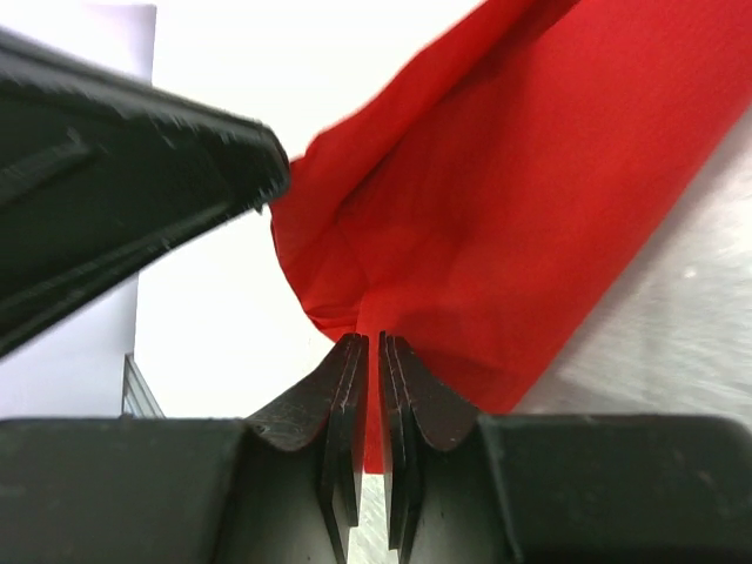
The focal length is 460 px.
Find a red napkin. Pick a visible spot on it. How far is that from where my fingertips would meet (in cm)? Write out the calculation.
Where the fingertips would meet: at (364, 338), depth ~ 14.9 cm
Red napkin: at (465, 216), depth ~ 14.7 cm
Forward = object depth - fingertip depth = 14.7 - 14.9 = -0.2 cm
Right of the fingertips ~ 3.2 cm
Down from the fingertips ~ -3.9 cm
Straight-line distance = sqrt(forward**2 + right**2 + down**2) = sqrt((-0.2)**2 + 3.2**2 + (-3.9)**2) = 5.0 cm
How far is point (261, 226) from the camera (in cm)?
31.0
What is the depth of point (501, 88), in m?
0.138
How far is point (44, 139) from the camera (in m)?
0.078
